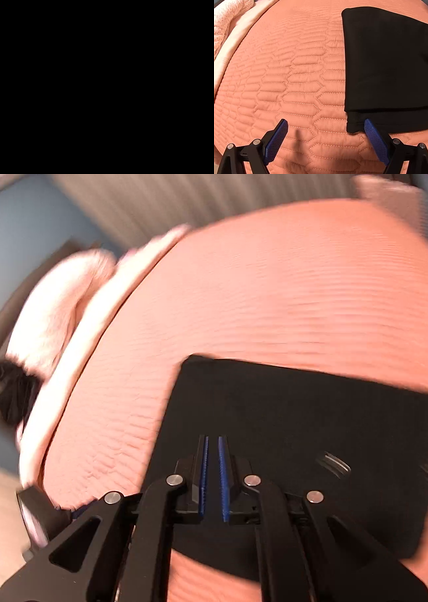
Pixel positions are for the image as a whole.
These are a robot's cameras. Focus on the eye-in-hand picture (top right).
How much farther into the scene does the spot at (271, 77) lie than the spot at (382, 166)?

94 mm.

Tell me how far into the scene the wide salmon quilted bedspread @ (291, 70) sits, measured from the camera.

167 mm.

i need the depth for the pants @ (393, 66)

117 mm.

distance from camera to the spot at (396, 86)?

106 mm.

